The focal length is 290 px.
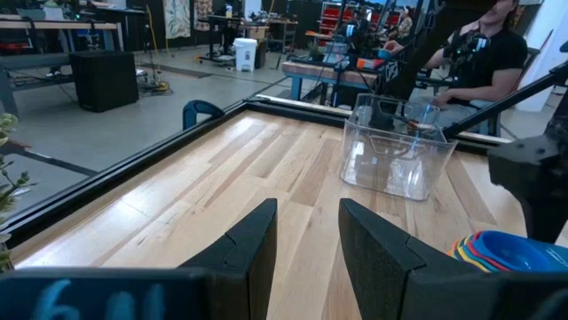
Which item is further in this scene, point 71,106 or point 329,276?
point 71,106

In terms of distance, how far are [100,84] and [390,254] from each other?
3496 mm

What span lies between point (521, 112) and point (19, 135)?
223.20 inches

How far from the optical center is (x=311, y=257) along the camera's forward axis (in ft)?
1.080

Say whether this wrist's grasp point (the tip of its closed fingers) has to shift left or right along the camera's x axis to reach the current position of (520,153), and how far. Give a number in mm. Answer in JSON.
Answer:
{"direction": "right", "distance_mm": 188}

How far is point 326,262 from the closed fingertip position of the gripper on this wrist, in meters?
0.236

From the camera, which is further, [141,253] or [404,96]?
[404,96]

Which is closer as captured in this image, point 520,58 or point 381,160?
point 381,160

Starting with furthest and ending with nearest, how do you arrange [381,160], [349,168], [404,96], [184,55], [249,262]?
[184,55] → [404,96] → [349,168] → [381,160] → [249,262]

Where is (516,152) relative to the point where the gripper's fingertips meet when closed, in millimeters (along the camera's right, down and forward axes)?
(187, -28, 132)

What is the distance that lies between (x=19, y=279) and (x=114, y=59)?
11.662ft

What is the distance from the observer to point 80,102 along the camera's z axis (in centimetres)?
301.2

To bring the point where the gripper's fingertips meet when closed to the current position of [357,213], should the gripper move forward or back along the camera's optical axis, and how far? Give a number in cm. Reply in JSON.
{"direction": "back", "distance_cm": 1.9}

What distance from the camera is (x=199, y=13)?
15.637ft

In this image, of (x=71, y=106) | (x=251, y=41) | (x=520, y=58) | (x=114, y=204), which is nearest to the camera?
(x=114, y=204)

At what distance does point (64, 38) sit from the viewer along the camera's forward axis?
2.878 meters

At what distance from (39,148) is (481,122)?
2.870 m

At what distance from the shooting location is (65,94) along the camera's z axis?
344.9 centimetres

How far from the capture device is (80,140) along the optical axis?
2420 millimetres

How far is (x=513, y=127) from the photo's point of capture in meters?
3.215

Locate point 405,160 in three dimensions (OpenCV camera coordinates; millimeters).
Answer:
(183, -3, 439)

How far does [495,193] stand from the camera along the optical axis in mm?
511

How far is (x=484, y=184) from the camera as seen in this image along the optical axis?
540mm

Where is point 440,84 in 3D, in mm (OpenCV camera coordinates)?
(866, -434, 1597)

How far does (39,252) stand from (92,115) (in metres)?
3.237

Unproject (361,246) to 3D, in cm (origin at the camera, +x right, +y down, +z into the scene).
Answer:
(2.2, 2.4, 8.3)

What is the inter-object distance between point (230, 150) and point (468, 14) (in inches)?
18.07
